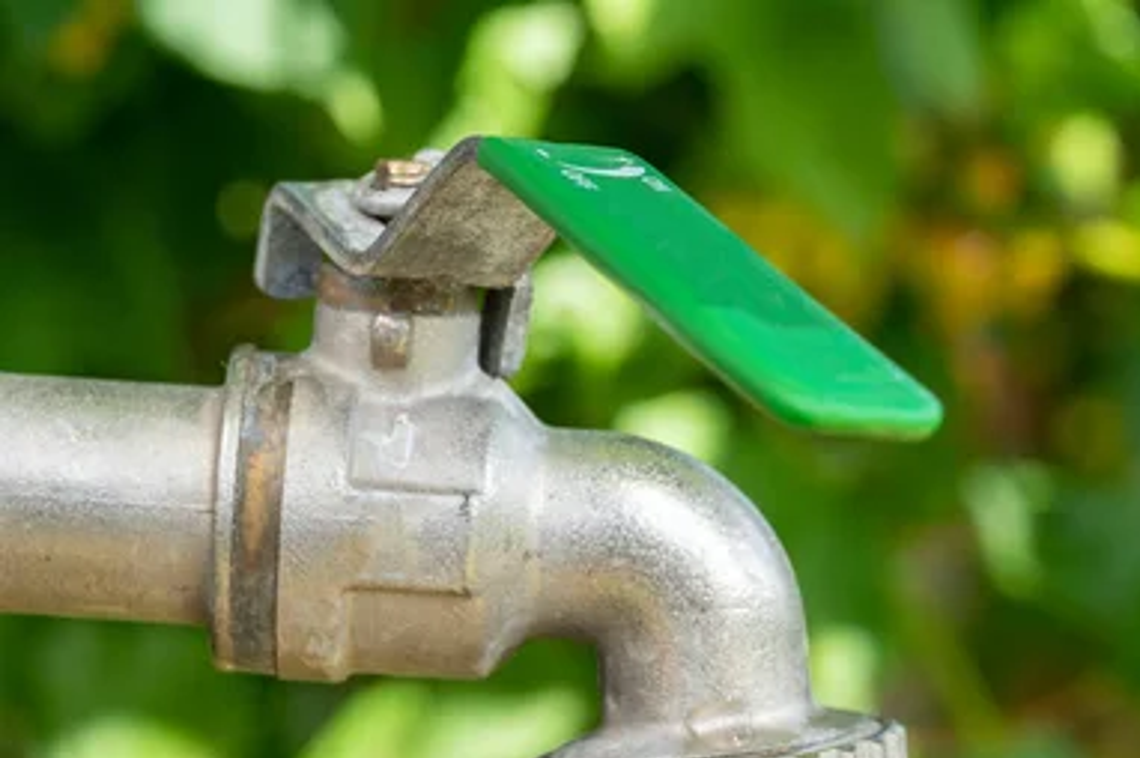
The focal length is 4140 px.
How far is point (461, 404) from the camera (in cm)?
37.4
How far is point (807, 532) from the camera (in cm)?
52.0
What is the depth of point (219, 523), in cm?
36.5
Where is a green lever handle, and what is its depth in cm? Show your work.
Position in the image: (711, 290)
Edge pixels: (484, 141), (926, 434)
Size in pixels = √((926 - 484)² + (434 - 141)²) = 530 px
Physical size ≈ 4.2 cm
Depth = focal length × physical size / size in pixels = 4140 × 4.2 / 530 = 32.8 cm
